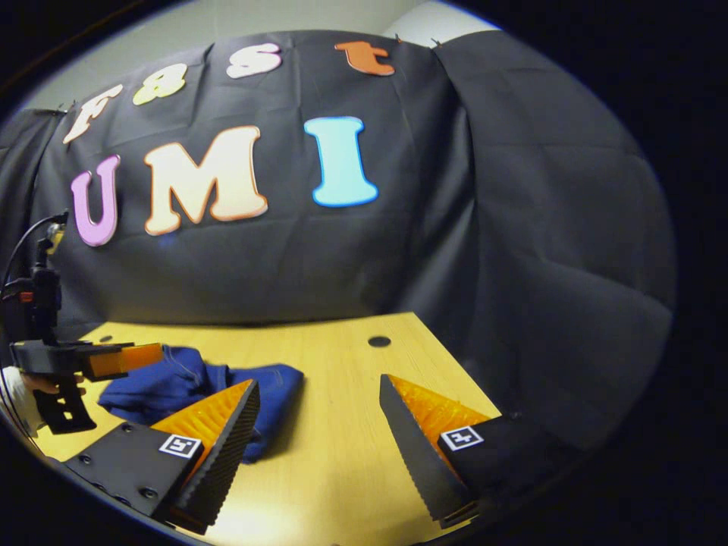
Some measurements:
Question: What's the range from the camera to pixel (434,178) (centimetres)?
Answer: 65.2 cm

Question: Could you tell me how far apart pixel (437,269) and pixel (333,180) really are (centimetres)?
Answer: 42.3 cm

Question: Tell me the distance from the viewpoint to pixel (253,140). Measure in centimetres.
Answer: 50.1 cm

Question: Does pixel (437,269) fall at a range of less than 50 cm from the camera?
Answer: no

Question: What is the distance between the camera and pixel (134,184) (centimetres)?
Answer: 41.1 cm

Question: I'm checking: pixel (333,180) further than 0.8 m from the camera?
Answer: no

